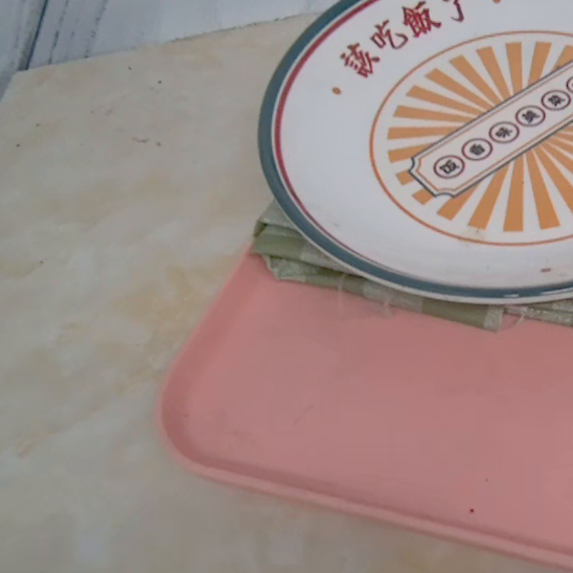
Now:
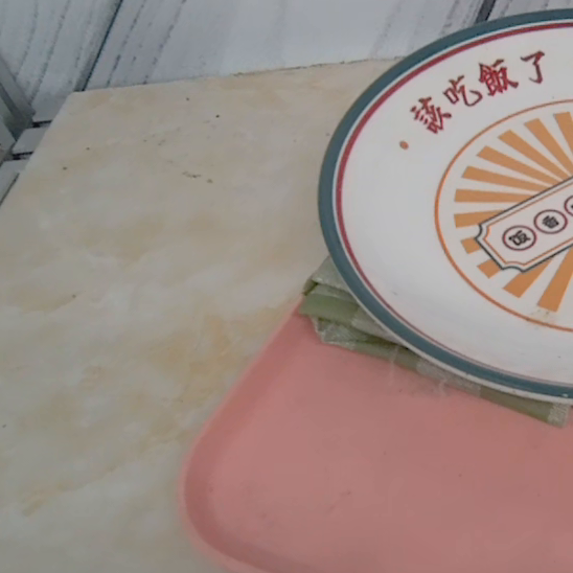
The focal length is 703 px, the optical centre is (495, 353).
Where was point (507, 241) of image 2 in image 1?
[438, 170]
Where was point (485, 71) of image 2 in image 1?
[409, 14]
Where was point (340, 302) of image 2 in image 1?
[288, 239]
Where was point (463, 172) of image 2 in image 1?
[394, 111]
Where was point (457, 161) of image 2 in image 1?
[388, 102]
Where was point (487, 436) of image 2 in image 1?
[431, 345]
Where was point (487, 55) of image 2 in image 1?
out of view
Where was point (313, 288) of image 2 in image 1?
[262, 229]
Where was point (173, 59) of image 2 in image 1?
[112, 30]
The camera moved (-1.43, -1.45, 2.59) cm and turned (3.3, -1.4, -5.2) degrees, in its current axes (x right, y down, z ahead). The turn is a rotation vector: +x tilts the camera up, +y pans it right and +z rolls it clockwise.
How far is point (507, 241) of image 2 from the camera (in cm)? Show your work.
Same point in image 1: (438, 170)
Lens distortion: small, but non-square pixels can throw off triangulation
Estimated depth ≈ 25.5 cm
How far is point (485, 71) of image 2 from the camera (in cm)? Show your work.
Same point in image 1: (409, 14)
Lens distortion: small, but non-square pixels can throw off triangulation
Estimated depth ≈ 29.8 cm
